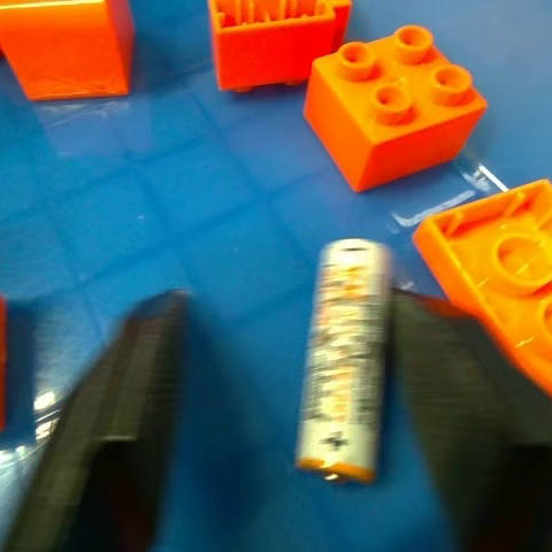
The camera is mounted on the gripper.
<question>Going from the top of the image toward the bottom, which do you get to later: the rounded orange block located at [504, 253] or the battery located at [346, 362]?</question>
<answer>the battery</answer>
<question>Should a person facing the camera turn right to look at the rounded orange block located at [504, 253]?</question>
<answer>no</answer>
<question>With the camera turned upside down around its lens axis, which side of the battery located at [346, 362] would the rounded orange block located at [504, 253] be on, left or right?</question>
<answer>left</answer>
